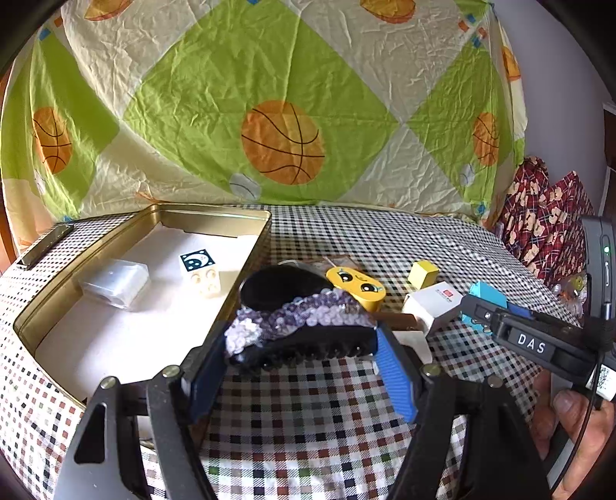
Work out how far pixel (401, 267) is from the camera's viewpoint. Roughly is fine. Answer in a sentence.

The camera is 31 cm from pixel (401, 267).

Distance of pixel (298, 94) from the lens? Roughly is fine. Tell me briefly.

Maybe 33 cm.

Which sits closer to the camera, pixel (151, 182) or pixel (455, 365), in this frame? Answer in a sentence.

The closer one is pixel (455, 365).

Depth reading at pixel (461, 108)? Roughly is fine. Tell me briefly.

About 38 cm from the camera.

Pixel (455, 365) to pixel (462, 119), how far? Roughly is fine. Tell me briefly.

Just about 56 cm.

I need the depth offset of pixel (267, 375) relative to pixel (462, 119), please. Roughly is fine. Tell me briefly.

Looks like -23 cm.

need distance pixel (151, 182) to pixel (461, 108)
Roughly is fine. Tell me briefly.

About 71 cm.

